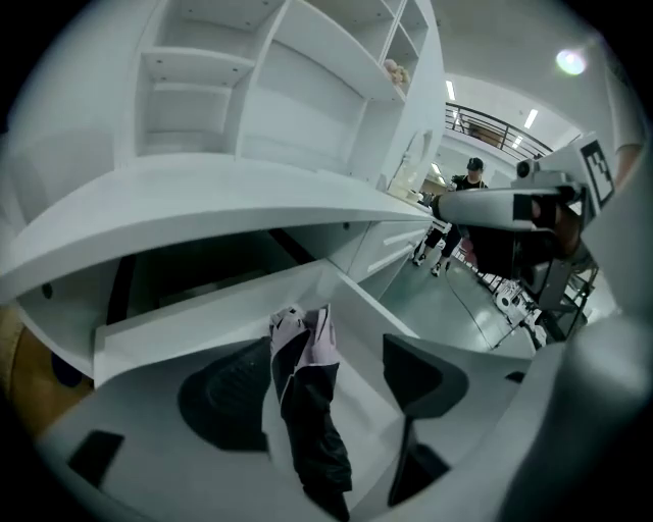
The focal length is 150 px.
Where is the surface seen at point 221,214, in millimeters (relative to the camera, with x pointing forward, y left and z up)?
(67, 53, 24)

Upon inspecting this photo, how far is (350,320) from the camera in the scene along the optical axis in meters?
0.254

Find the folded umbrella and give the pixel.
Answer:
[307, 409]

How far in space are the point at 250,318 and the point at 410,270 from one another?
193.2cm

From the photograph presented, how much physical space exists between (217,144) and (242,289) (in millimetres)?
547

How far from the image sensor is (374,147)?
69.0 cm

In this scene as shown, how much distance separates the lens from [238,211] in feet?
0.238

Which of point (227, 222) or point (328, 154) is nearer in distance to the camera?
point (227, 222)

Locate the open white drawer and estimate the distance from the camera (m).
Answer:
[195,317], 0.142 m

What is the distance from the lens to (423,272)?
1.836m

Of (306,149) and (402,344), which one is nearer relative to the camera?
(402,344)

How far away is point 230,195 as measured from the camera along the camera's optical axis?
3.50 inches

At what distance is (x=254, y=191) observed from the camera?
0.360 ft

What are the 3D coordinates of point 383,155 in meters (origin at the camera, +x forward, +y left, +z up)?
(0.681, -0.294, 0.559)

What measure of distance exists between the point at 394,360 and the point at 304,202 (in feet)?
0.394

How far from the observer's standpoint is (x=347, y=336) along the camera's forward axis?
0.831 feet

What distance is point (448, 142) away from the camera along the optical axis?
242.5 cm

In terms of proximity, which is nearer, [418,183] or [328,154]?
[328,154]

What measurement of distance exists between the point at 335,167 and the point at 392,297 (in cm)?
108.1
